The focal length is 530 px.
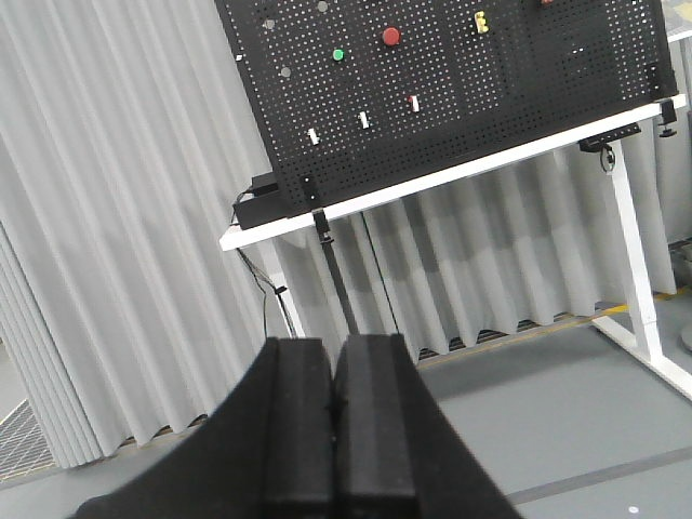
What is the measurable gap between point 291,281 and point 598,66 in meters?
1.247

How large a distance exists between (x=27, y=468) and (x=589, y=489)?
2184 millimetres

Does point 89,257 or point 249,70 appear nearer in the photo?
point 249,70

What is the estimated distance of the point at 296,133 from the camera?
125.7cm

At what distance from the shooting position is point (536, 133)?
4.214 ft

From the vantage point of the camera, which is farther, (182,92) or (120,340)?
(120,340)

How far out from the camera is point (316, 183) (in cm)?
128.4

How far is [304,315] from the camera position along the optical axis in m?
2.075

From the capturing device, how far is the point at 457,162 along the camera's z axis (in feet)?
4.229

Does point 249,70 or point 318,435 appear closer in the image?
point 318,435

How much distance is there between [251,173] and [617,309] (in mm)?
1502

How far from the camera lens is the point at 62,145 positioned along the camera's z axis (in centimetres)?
188.5

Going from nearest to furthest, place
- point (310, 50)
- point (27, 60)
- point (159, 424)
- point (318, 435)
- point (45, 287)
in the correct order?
1. point (318, 435)
2. point (310, 50)
3. point (27, 60)
4. point (45, 287)
5. point (159, 424)

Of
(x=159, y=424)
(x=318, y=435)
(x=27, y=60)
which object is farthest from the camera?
(x=159, y=424)

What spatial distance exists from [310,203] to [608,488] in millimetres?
987

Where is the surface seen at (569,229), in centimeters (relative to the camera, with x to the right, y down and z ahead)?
(87.2, -2.3, 199.7)

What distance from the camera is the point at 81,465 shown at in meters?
2.188

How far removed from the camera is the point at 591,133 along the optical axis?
49.46 inches

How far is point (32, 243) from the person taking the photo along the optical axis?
196.6 centimetres

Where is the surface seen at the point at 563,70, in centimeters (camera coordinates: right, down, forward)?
(53.6, -38.7, 125.9)

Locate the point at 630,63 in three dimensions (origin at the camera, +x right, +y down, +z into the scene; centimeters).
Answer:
(69.5, -40.6, 126.4)

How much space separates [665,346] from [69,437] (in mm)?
2188

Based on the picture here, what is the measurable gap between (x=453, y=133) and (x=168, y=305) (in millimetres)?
1281
